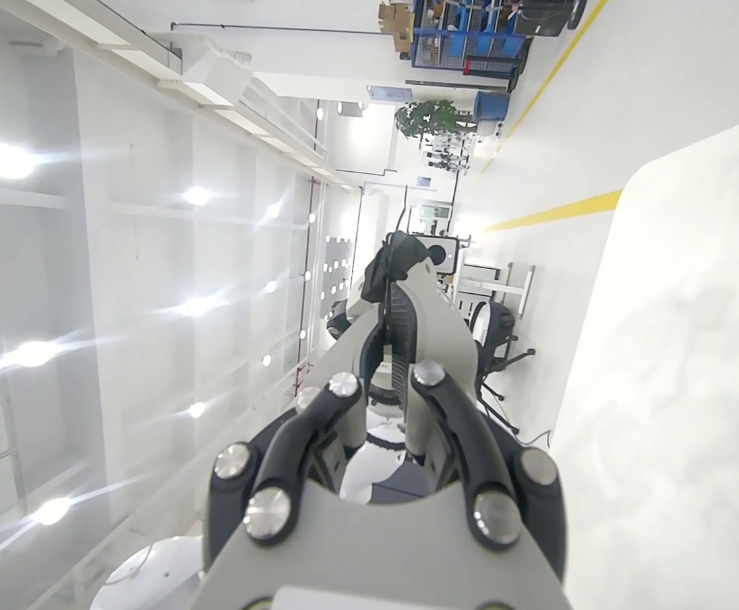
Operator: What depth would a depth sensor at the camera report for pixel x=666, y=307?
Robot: roughly 0.30m
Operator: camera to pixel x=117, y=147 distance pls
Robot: roughly 4.33m
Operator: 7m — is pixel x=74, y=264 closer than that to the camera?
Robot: yes
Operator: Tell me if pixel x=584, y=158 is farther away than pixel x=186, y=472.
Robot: no
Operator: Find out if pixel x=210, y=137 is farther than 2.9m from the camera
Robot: yes
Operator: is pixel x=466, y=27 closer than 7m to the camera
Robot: yes
